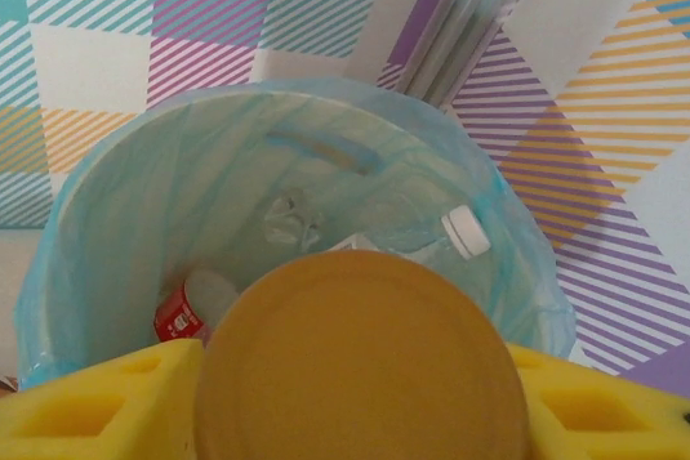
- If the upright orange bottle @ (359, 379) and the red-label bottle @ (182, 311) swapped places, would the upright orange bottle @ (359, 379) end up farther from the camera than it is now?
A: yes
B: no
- A
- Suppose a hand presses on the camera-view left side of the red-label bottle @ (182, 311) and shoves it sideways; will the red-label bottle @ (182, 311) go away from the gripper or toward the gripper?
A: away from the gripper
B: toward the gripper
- B
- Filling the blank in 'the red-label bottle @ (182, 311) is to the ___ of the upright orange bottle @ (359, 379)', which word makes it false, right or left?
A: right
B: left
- A
